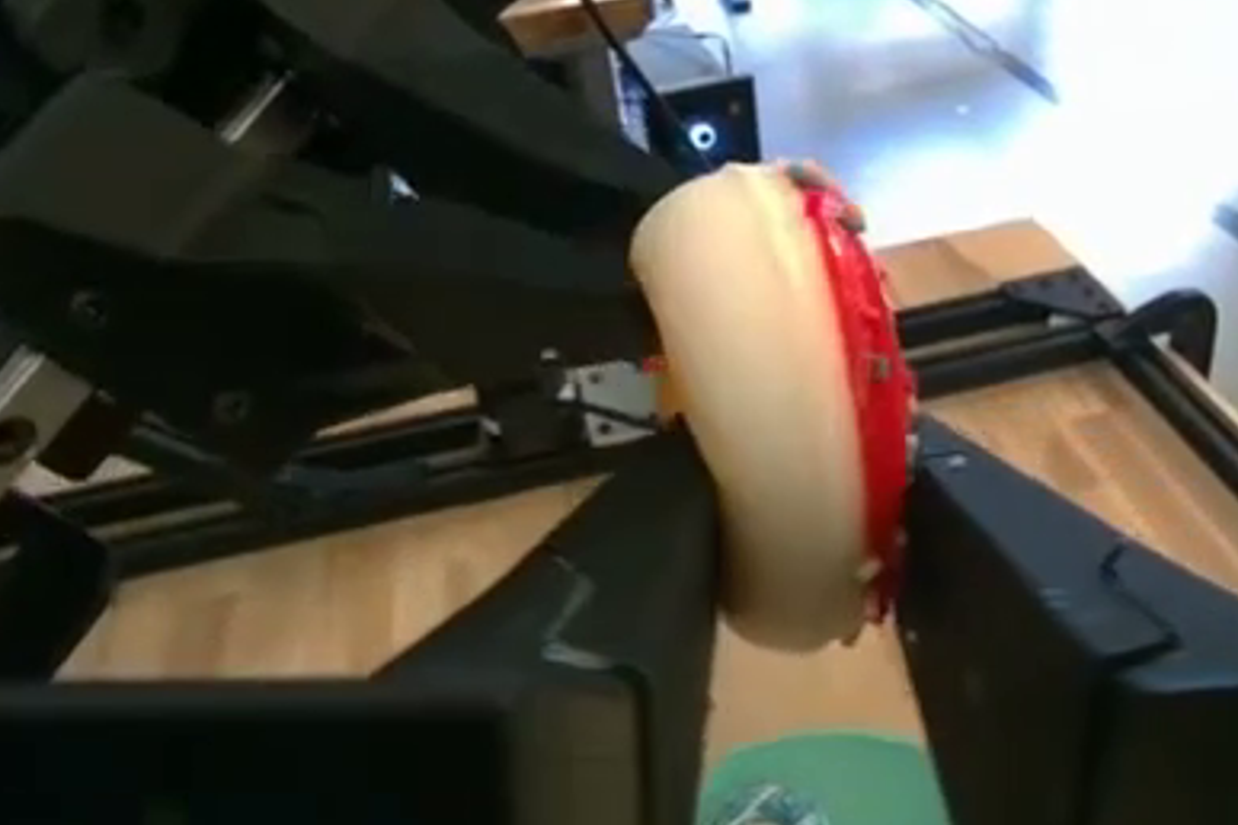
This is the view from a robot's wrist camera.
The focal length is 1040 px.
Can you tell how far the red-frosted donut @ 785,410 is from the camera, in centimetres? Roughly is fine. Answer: approx. 9 centimetres
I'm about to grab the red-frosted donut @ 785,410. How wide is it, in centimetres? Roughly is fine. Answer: approx. 2 centimetres
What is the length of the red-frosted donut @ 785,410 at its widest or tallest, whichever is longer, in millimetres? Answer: approx. 46 millimetres
